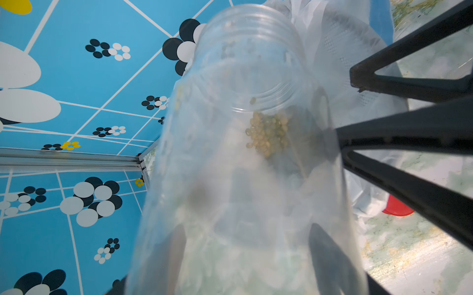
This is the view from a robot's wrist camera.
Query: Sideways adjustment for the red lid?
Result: 0.265 m right
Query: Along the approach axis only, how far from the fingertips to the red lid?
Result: Approximately 0.146 m
